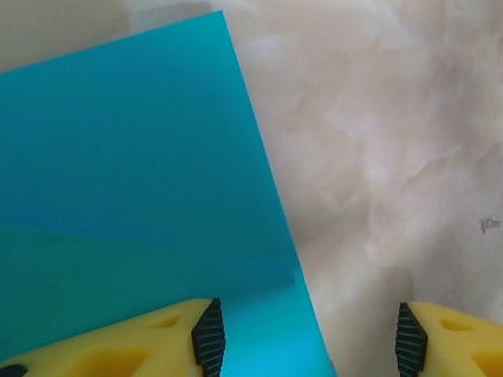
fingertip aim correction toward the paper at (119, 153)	Left 0.033 m; up 0.038 m
